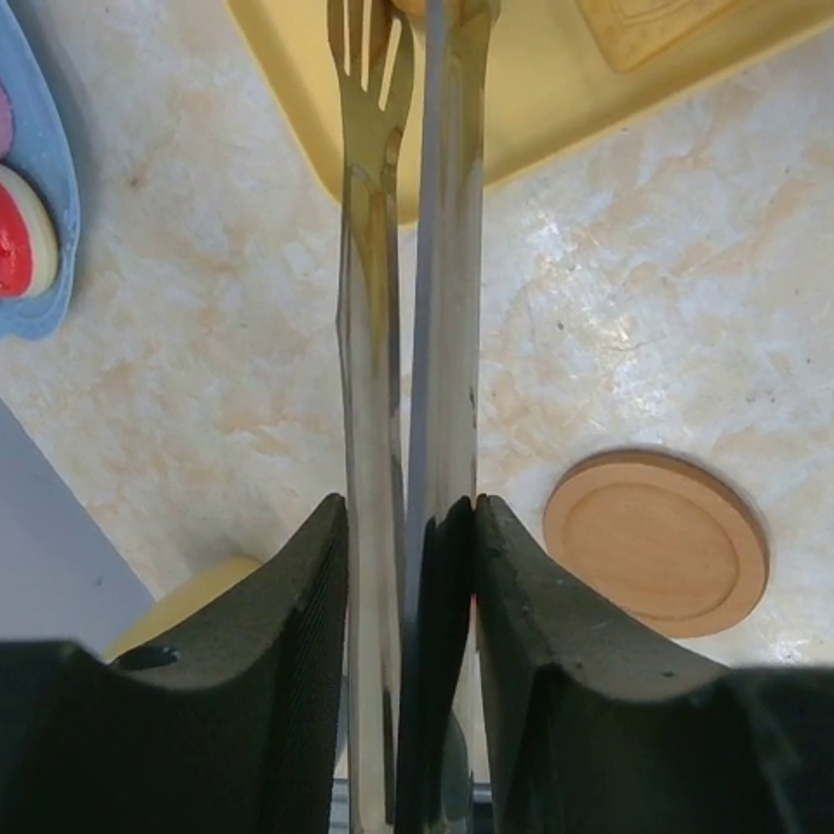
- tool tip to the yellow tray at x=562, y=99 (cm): 15.9
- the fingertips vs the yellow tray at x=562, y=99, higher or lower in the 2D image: lower
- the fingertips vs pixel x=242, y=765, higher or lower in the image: higher
